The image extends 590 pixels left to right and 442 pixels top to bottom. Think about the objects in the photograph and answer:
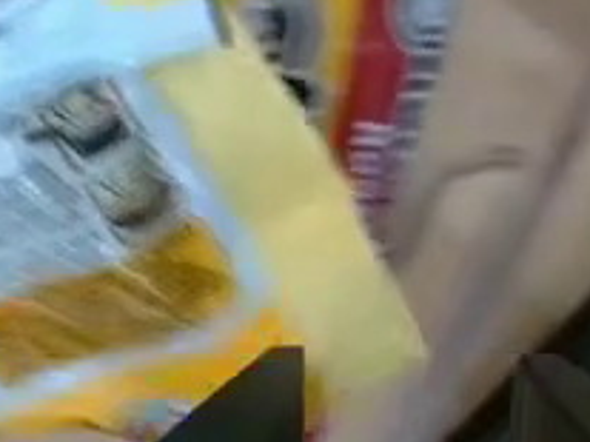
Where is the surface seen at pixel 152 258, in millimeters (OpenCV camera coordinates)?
(-18, 5, 119)

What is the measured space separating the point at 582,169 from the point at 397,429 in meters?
0.090

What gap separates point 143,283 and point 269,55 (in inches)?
1.81

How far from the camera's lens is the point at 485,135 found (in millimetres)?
237

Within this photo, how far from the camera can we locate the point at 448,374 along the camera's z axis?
0.856 feet

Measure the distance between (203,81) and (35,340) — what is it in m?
0.044

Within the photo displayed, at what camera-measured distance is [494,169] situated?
240 millimetres

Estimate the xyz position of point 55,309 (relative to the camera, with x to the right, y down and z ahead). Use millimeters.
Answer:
(-32, 12, 125)

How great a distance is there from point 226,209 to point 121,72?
2.1cm

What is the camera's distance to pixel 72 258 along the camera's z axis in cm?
12.2

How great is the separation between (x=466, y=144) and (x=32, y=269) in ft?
0.460

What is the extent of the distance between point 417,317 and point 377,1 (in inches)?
5.06

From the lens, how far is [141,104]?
0.112 meters

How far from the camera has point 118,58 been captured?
110 millimetres

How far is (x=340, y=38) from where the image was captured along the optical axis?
144 mm

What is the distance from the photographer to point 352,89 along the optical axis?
14.7 cm

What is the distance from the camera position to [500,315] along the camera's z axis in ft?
0.835

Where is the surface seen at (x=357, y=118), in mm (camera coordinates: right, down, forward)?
(10, -16, 148)
